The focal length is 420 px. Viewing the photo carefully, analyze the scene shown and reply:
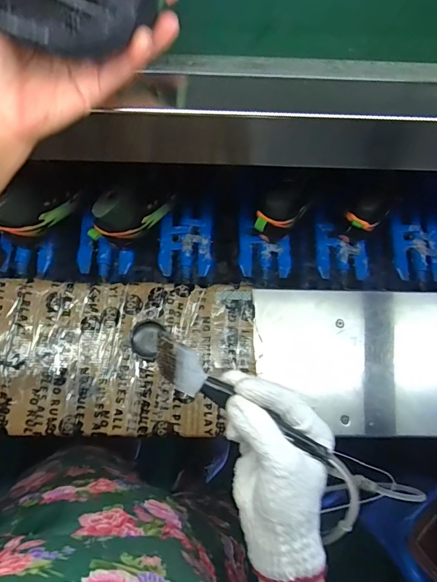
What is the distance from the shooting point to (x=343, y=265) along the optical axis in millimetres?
743

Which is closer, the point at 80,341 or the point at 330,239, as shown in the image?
the point at 80,341

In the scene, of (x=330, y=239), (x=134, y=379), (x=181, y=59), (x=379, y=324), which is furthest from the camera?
(x=379, y=324)

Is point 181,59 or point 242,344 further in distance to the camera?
point 242,344

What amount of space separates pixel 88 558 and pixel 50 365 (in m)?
0.43

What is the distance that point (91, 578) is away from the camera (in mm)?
246

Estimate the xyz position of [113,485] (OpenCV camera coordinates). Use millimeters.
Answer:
(-113, 208, 447)

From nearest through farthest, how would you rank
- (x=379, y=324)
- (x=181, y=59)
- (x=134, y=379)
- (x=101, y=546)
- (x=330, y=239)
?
1. (x=101, y=546)
2. (x=181, y=59)
3. (x=134, y=379)
4. (x=330, y=239)
5. (x=379, y=324)

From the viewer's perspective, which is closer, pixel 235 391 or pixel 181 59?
pixel 235 391

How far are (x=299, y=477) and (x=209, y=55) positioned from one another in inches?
13.71

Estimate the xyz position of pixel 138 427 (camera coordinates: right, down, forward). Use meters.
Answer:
(-0.120, 0.207, 0.634)

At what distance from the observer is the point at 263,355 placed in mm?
670

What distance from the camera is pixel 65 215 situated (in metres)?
0.71

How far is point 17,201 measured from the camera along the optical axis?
0.64 m

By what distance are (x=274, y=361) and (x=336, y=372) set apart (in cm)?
10.4

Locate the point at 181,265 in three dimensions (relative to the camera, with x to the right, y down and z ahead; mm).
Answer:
(-64, -44, 735)

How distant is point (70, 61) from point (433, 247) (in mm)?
685

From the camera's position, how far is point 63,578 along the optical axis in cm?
24.0

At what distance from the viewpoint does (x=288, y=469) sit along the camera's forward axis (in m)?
0.30

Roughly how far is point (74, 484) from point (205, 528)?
0.15 m

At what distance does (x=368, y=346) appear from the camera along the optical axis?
1227 millimetres

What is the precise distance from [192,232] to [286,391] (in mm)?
466

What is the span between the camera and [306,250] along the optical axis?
3.123 ft
